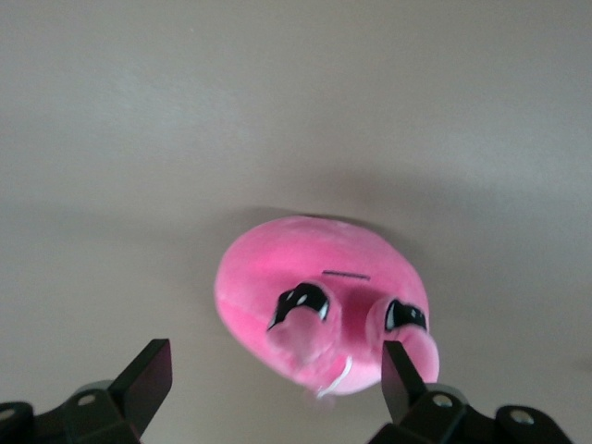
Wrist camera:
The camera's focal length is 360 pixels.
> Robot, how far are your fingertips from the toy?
0.080 m
